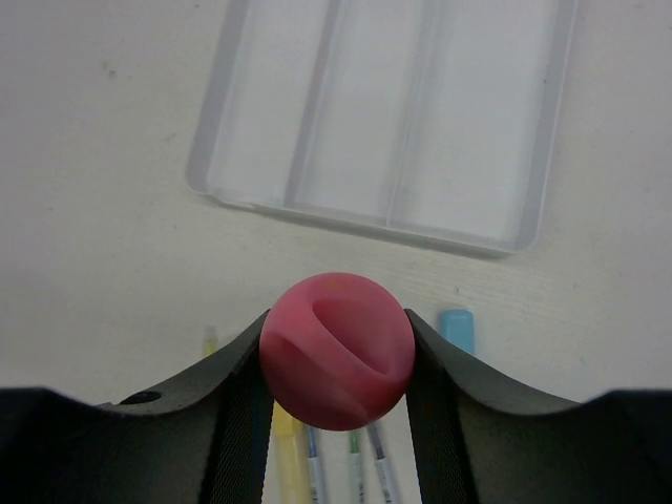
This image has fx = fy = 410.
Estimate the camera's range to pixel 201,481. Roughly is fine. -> 6 centimeters
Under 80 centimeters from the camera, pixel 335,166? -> yes
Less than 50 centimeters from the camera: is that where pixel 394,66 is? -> yes
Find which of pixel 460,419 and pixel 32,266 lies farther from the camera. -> pixel 32,266
